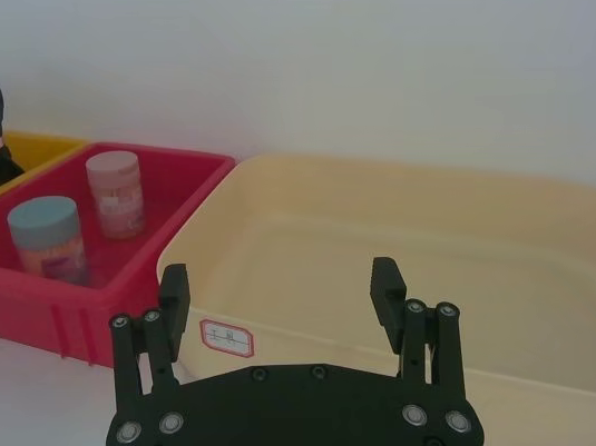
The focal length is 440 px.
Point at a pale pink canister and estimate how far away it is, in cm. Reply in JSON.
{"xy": [113, 170], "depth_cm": 40.7}
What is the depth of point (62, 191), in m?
0.447
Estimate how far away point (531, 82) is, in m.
0.364
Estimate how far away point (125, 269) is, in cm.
29.4
